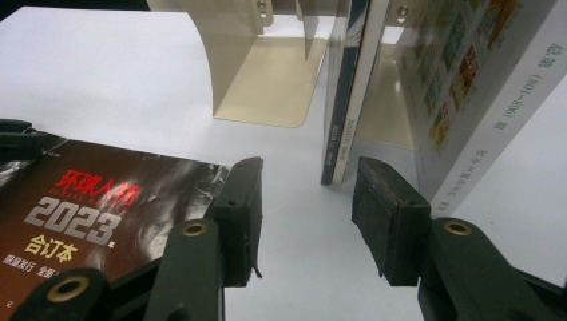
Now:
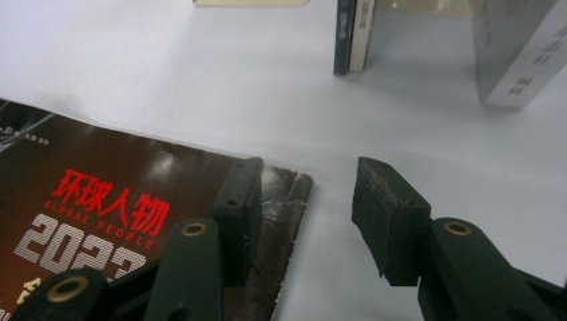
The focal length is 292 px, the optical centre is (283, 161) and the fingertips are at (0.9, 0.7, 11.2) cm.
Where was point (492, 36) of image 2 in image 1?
[425, 169]
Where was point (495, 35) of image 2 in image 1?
[427, 168]
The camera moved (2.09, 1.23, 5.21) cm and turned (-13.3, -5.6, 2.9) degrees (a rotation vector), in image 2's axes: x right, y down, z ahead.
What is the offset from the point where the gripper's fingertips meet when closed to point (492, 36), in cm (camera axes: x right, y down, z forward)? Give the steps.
In image 1: (425, 169)
Lens distortion: small
Corrected for the turn = (425, 169) rotated by (13.3, 5.6, -2.9) degrees = (465, 90)
Shift in y = 90 − 36 = 54 px
Pixels from centre = 90 − 161 = -71 px
Depth = (focal length × move down − pixels from centre × move ahead) ÷ shift = (292 × 1.23 − (-71) × 5.21) ÷ 54 = (359.16 − (-369.91)) ÷ 54 = 729.07 ÷ 54 = 13.5 cm
Right of the camera = (x − centre x) × depth ÷ focal length = (492 − 283) × 13.5 ÷ 292 = 9.7 cm
Down from the camera = (y − centre y) × depth ÷ focal length = (36 − 161) × 13.5 ÷ 292 = -5.8 cm
Offset = (right, down, depth) − fingertips = (9.7, -5.8, 13.5) − (0.9, 0.7, 11.2) = (8.8, -6.5, 2.3) cm
Between the fingers? no
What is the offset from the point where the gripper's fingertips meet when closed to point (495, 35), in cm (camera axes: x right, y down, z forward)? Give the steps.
In image 1: (427, 168)
Lens distortion: small
Corrected for the turn = (427, 168) rotated by (13.3, 5.6, -2.9) degrees = (467, 89)
Shift in y = 89 − 35 = 54 px
Pixels from centre = 89 − 161 = -72 px
Depth = (focal length × move down − pixels from centre × move ahead) ÷ shift = (292 × 1.23 − (-72) × 5.21) ÷ 54 = (359.16 − (-375.12)) ÷ 54 = 734.28 ÷ 54 = 13.6 cm
Right of the camera = (x − centre x) × depth ÷ focal length = (495 − 283) × 13.6 ÷ 292 = 9.9 cm
Down from the camera = (y − centre y) × depth ÷ focal length = (35 − 161) × 13.6 ÷ 292 = -5.9 cm
Offset = (right, down, depth) − fingertips = (9.9, -5.9, 13.6) − (0.9, 0.7, 11.2) = (9.0, -6.6, 2.4) cm
Between the fingers? no
